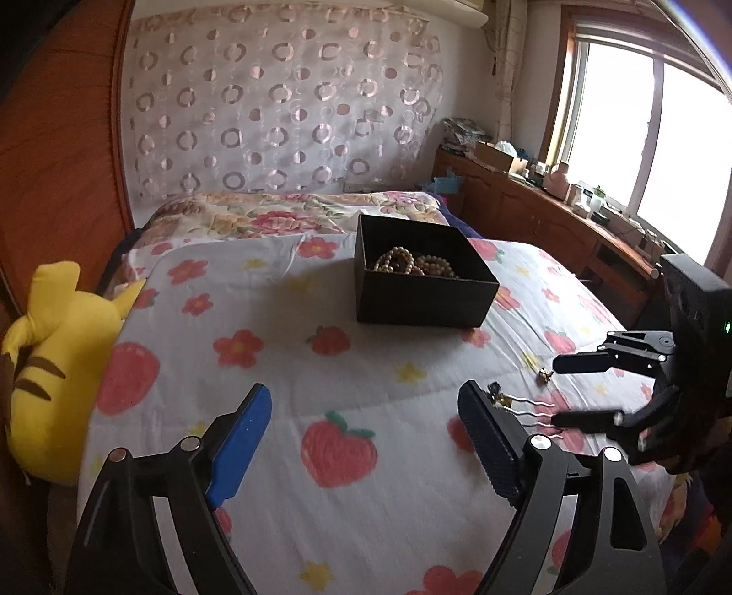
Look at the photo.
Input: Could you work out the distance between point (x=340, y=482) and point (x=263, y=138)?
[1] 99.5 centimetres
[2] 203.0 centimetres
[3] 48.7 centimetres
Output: 2
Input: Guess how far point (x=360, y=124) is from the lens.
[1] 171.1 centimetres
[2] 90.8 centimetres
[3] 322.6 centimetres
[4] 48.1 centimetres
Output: 1
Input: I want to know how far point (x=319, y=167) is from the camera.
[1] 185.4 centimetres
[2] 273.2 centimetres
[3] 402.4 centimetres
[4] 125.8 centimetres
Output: 1
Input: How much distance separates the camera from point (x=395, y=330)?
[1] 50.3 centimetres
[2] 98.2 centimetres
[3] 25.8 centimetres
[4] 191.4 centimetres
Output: 3
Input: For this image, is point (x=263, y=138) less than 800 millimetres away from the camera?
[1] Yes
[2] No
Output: 2
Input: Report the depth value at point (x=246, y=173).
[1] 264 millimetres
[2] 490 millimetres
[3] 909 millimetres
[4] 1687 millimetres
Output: 4
